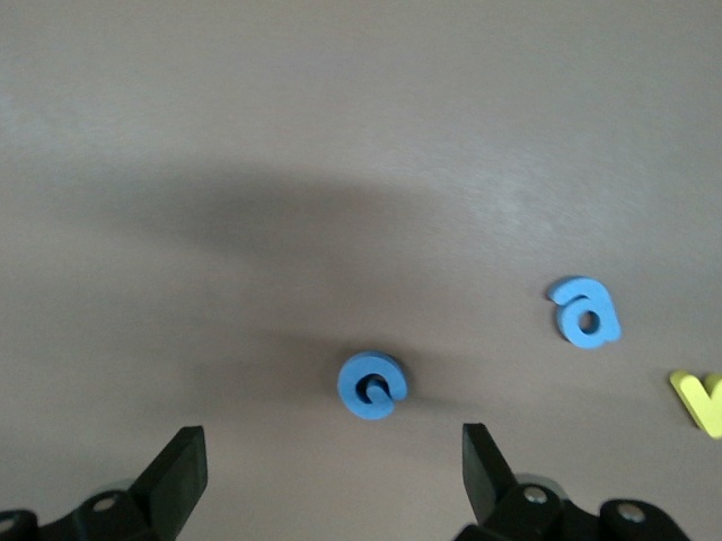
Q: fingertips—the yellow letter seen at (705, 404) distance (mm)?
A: From the end effector fingertips to the yellow letter seen at (705, 404) it is 169 mm.
